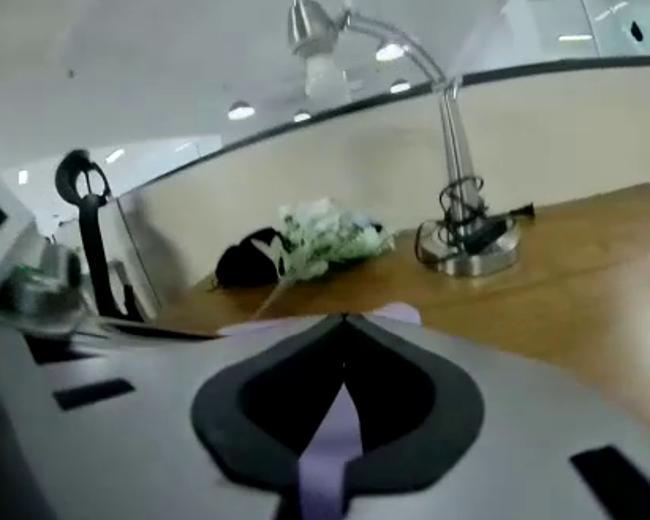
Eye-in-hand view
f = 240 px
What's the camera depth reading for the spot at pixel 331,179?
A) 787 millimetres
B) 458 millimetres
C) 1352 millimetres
B) 458 millimetres
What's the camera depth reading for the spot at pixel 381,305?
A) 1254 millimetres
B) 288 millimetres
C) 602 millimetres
B) 288 millimetres
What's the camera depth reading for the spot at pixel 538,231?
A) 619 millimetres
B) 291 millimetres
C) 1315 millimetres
B) 291 millimetres
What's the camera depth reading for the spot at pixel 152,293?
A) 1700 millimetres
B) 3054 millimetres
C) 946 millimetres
C) 946 millimetres
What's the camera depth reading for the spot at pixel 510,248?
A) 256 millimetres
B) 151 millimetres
A) 256 millimetres
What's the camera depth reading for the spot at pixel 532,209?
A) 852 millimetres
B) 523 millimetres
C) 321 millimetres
C) 321 millimetres
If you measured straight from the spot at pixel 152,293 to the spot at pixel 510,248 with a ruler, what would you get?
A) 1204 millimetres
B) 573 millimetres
A) 1204 millimetres
